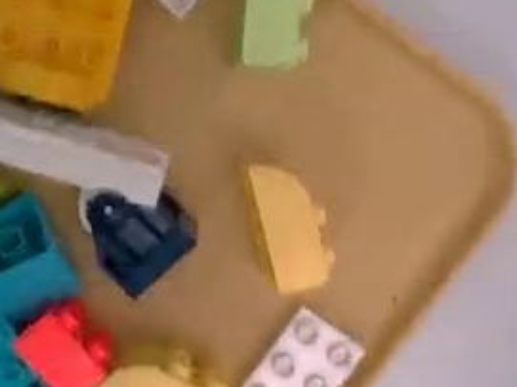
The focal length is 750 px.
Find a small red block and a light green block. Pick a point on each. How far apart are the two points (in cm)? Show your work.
Small red block: at (63, 349), depth ≈ 28.0 cm
Light green block: at (275, 20), depth ≈ 26.8 cm
Offset across the image ≈ 14.4 cm
Depth offset = 28.0 - 26.8 = 1.2 cm
Straight-line distance = √(offset across the image² + depth offset²) = √(14.4² + 1.2²) = 14.4 cm
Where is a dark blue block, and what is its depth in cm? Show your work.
Position in the image: (138, 239)
Opposite edges: (102, 190), (171, 269)
Span in the image = √((171 - 102)² + (269 - 190)²) = 105 px
Physical span ≈ 3.9 cm
Distance from the camera = focal length × physical span / span in the image = 750 × 3.9 / 105 = 27.9 cm
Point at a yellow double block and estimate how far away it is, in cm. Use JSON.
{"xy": [0, 6], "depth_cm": 27.5}
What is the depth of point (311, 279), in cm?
27.7
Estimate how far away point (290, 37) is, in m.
0.268
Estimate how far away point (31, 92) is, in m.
0.273
